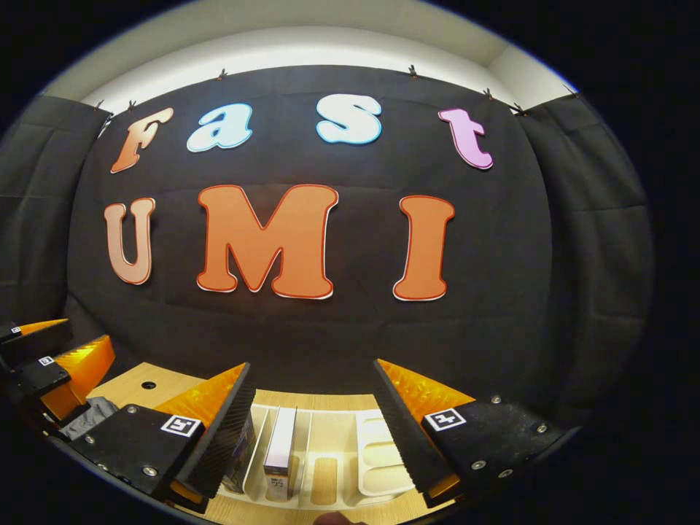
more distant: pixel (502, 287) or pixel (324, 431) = pixel (502, 287)
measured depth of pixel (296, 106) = 515 mm
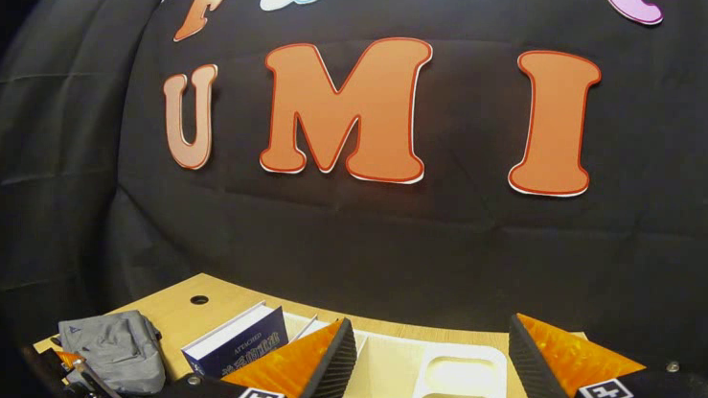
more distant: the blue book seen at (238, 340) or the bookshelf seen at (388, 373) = the bookshelf
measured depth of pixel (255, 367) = 102 mm
